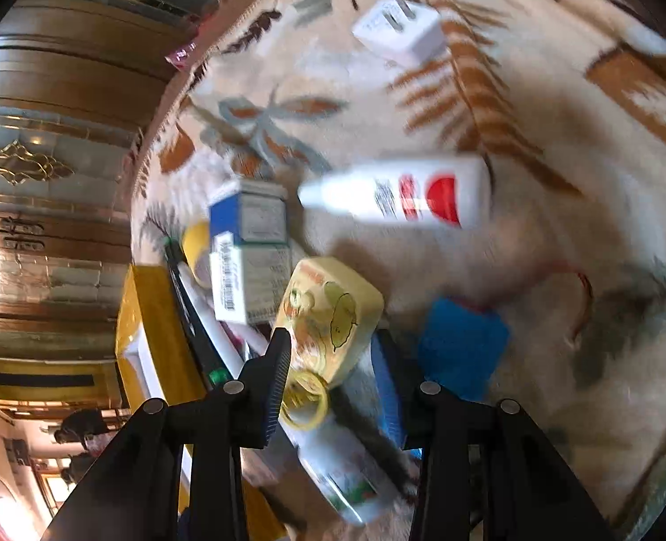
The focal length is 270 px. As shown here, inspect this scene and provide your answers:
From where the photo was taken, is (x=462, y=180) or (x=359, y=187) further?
(x=359, y=187)

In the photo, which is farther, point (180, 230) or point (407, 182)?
point (180, 230)

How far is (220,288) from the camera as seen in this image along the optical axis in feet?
0.444

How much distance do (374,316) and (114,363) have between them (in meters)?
2.991

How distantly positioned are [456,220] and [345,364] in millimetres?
74

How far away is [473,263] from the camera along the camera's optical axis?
0.323ft

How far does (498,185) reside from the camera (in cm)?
9.2

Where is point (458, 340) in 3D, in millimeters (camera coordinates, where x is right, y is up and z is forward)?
(46, -26, 92)

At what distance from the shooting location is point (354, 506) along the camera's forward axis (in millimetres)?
91

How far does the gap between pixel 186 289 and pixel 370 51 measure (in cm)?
21.4

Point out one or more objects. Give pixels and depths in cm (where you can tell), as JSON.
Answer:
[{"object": "leaf-patterned blanket", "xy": [555, 248], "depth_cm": 7.8}, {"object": "yellow pouch", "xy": [328, 315], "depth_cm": 11.4}, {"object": "white charger plug", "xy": [399, 31]}, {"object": "white spray bottle", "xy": [404, 195], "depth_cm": 9.6}]

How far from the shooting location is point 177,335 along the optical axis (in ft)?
0.727

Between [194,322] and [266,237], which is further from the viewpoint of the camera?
[194,322]

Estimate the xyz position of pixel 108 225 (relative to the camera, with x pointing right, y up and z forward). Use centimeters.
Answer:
(-105.5, 21.5, 96.4)

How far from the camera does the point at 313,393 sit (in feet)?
0.389

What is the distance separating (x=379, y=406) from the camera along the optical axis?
0.381ft

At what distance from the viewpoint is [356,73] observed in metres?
0.139

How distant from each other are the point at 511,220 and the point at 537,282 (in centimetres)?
2.6
